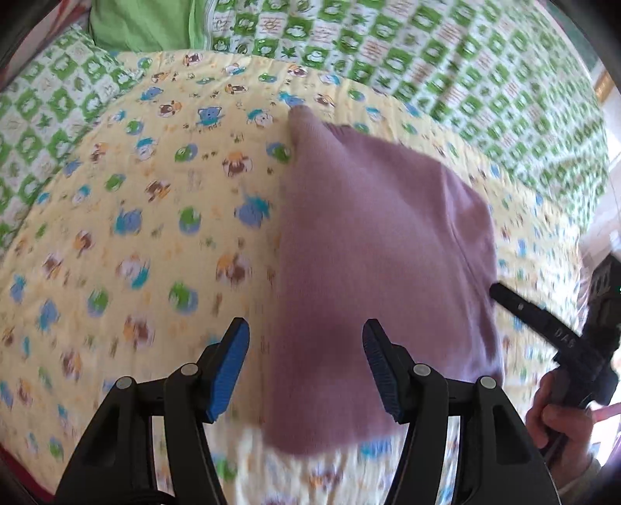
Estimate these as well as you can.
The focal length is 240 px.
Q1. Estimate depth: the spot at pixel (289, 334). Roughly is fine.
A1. roughly 0.14 meters

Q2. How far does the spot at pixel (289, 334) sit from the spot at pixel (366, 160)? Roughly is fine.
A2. roughly 0.18 meters

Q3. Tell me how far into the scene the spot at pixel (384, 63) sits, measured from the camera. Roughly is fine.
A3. roughly 0.26 meters

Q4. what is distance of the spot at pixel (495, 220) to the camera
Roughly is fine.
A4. roughly 0.31 meters

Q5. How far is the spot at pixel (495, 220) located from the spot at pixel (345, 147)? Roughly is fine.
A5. roughly 0.30 meters

